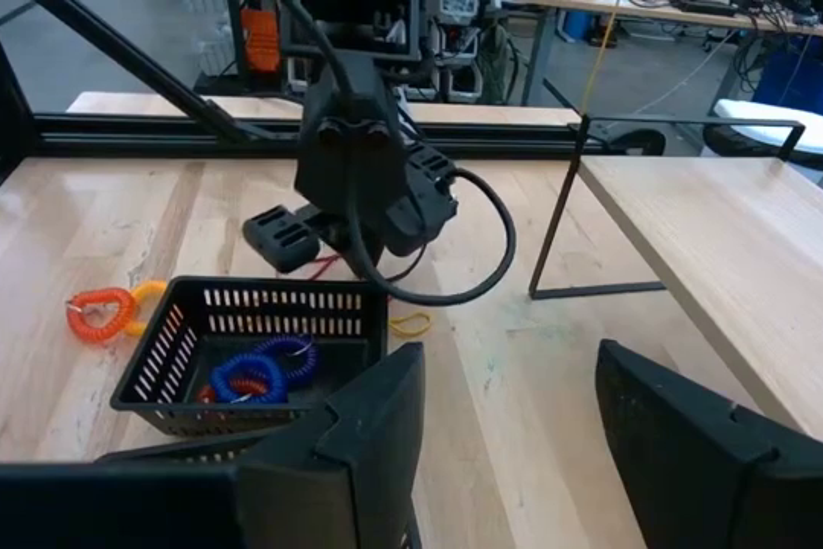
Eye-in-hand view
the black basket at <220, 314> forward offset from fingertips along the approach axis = 9.6in.
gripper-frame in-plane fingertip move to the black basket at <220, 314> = Left by 7.7in, then down by 4.1in.
